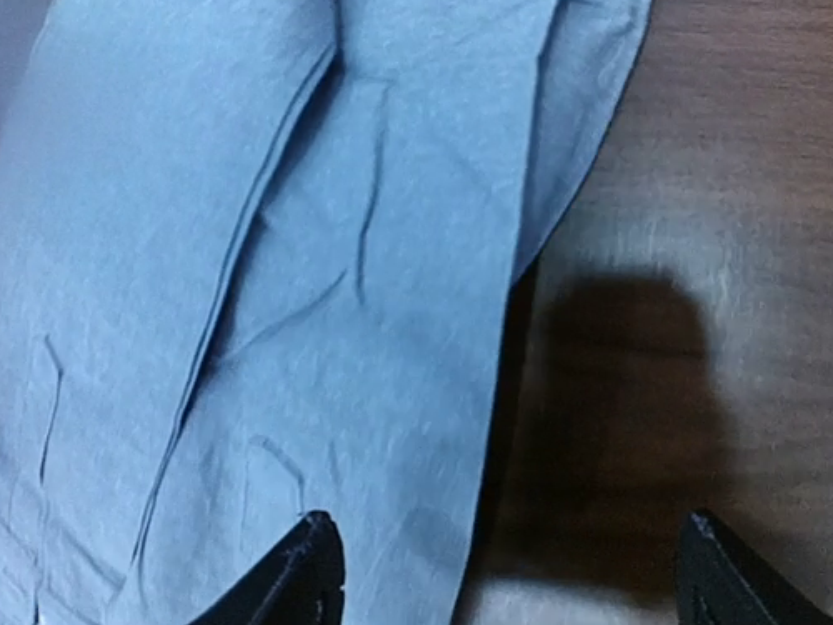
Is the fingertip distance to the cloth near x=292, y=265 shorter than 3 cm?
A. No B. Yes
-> A
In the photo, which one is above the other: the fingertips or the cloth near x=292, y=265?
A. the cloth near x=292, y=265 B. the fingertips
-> A
